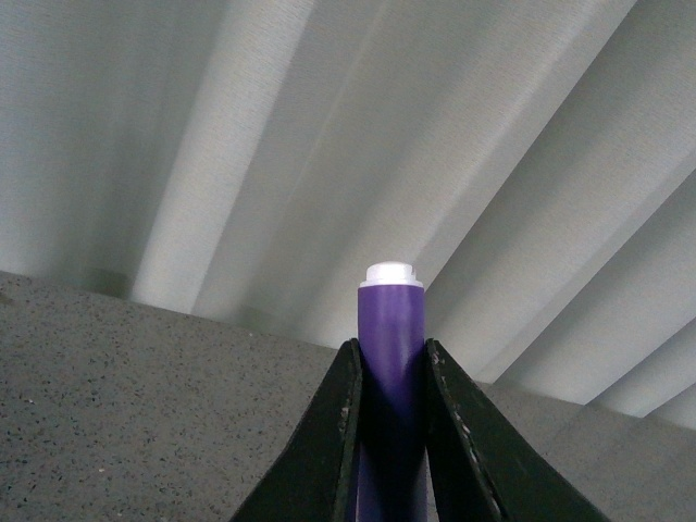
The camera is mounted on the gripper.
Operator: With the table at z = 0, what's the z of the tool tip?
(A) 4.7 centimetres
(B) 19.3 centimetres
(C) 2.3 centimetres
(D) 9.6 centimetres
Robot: (B)
